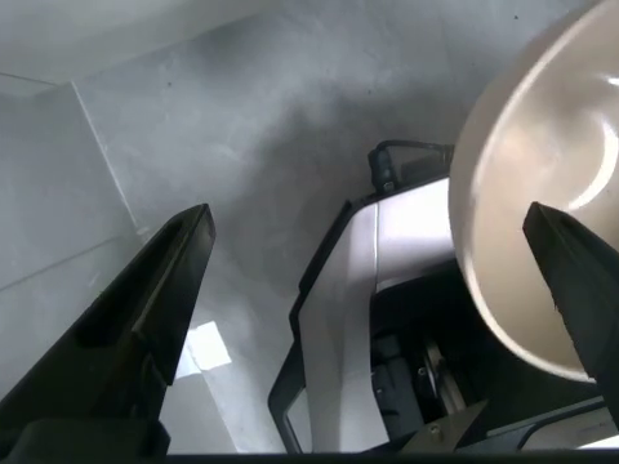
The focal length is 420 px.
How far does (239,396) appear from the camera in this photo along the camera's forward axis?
2.610 feet

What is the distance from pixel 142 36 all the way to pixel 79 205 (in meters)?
0.25

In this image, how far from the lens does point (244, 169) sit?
0.68 m

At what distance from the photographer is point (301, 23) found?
62.3 centimetres

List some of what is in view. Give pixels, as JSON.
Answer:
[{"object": "bowl", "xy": [548, 193]}]

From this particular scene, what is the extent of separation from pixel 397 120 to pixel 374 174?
225 mm

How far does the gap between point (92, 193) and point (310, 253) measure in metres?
0.33

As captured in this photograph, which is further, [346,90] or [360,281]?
[346,90]

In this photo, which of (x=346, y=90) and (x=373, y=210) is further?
(x=346, y=90)

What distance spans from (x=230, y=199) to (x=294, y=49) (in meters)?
0.25

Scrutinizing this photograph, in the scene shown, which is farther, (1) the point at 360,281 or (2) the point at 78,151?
(2) the point at 78,151

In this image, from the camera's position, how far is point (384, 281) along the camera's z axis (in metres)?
0.46

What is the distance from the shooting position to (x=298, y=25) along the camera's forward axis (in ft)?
2.05

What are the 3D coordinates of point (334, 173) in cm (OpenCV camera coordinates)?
(4.2, -9.3, 67.6)

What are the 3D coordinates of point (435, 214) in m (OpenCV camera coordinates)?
(0.134, -0.019, 0.441)

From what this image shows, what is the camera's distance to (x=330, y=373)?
497mm

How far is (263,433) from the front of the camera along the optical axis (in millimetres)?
818

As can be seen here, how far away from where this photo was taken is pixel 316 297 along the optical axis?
485 millimetres
